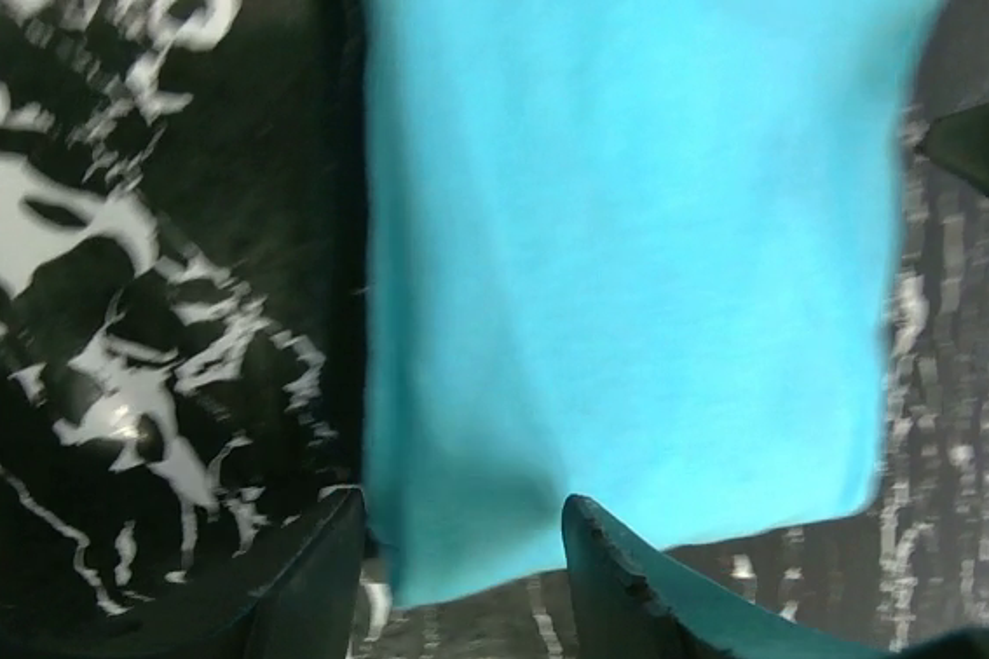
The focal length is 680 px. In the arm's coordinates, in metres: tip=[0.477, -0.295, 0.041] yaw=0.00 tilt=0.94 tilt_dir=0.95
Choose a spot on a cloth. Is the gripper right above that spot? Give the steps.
Cloth: pixel (634, 257)
Where the gripper would land: (445, 506)
Offset right in the picture ≈ 0.053 m
Offset up in the picture ≈ 0.058 m
Picture right, in the arm's axes = (cos(yaw), sin(yaw)) = (cos(0.00), sin(0.00)) = (1.000, 0.000)
Picture up, in the arm's axes = (-sin(yaw), cos(yaw)) = (0.000, 1.000)
Move = offset right × picture right + offset up × picture up = 0.053 × (1.000, 0.000) + 0.058 × (0.000, 1.000) = (0.053, 0.058) m
Goal = tip + move = (0.477, -0.295) + (0.053, 0.058) = (0.530, -0.237) m
Distance to move = √(0.053² + 0.058²) = 0.079 m
Lined up (within 0.02 m)? 0.079 ≥ 0.02, so no
